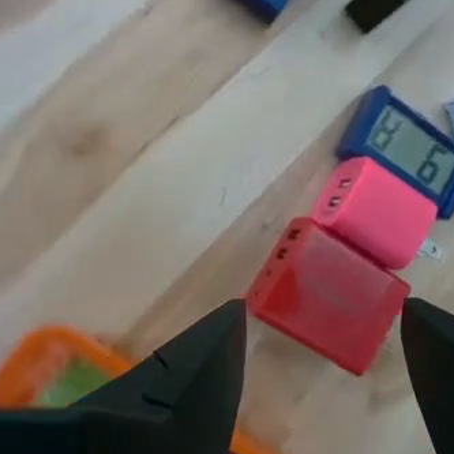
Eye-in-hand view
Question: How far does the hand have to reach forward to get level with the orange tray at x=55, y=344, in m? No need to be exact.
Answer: about 0.04 m

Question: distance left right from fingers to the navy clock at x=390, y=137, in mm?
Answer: right 35 mm

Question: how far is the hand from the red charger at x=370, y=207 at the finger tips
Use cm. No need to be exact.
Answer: about 7 cm

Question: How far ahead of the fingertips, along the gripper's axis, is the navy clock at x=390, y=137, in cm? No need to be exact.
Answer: about 10 cm

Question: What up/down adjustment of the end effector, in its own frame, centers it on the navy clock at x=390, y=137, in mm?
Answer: up 31 mm

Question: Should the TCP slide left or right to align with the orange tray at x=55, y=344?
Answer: left

